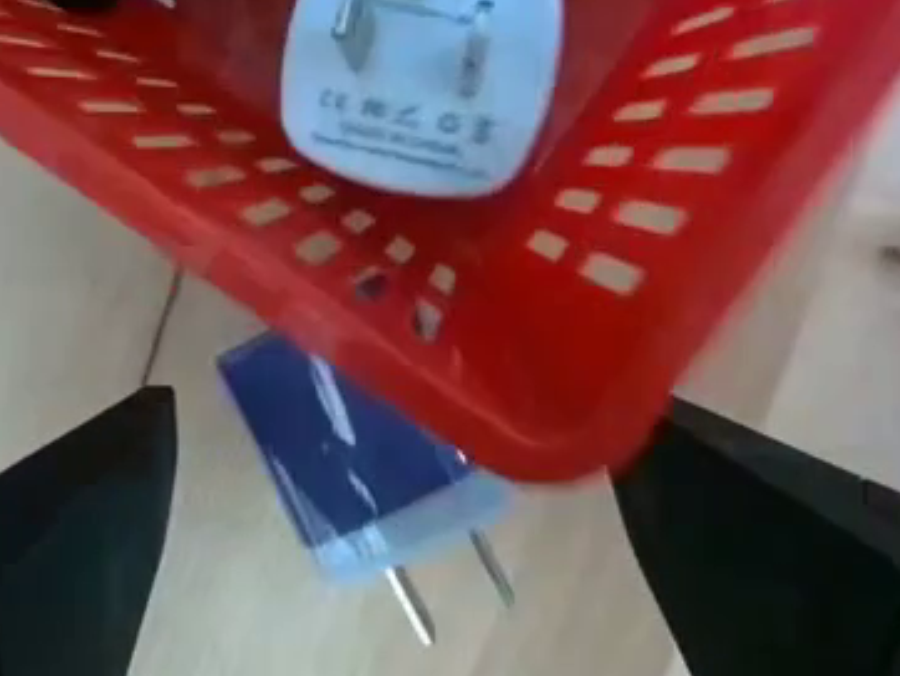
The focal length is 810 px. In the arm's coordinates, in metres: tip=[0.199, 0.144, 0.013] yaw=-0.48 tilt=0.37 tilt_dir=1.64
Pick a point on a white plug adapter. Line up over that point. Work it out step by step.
White plug adapter: pixel (426, 18)
Spot straight below the gripper: (428, 389)
Gap right in the image ≈ 0.003 m
Gap up in the image ≈ 0.052 m
Image right, in the arm's axes = (cos(yaw), sin(yaw)) = (cos(-0.48), sin(-0.48)) = (0.887, -0.462)
Image up, in the arm's axes = (-sin(yaw), cos(yaw)) = (0.462, 0.887)
Move = gap right × image right + gap up × image up = 0.003 × (0.887, -0.462) + 0.052 × (0.462, 0.887) = (0.027, 0.045) m
Goal = tip + move = (0.199, 0.144) + (0.027, 0.045) = (0.226, 0.189) m
Distance to move = √(0.027² + 0.045²) = 0.052 m
Already lined up (within 0.02 m)? 0.052 ≥ 0.02, so no
